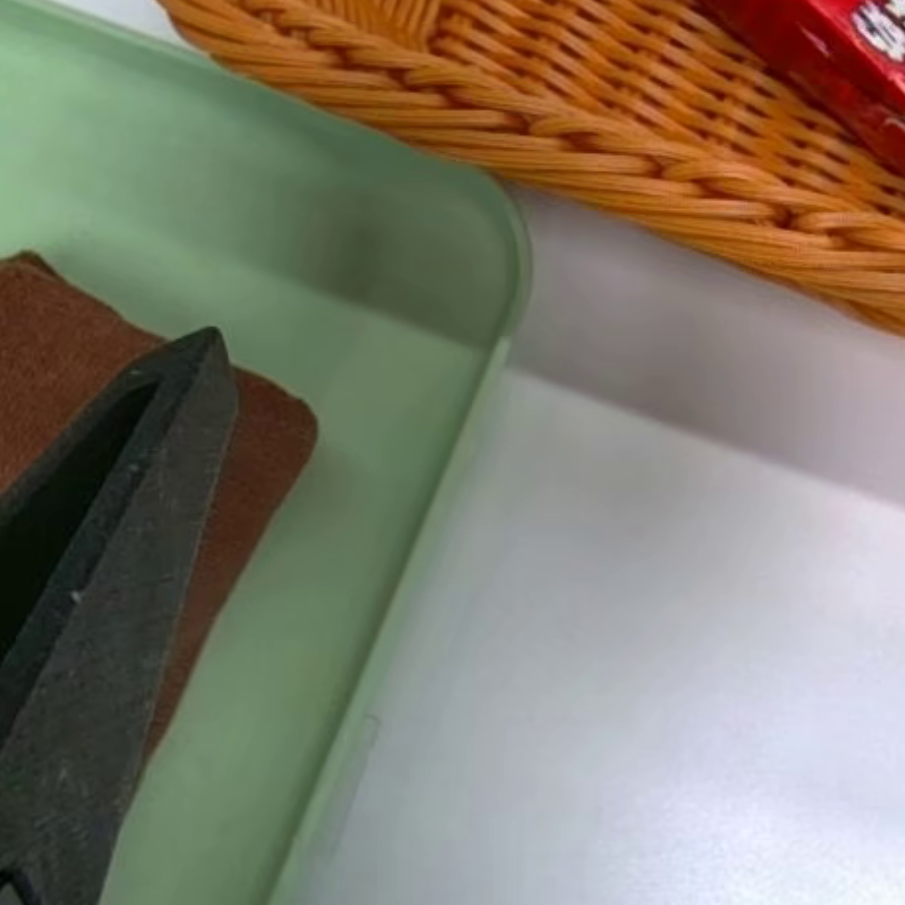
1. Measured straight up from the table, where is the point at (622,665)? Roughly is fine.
0 inches
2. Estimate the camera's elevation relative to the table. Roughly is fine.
11 inches
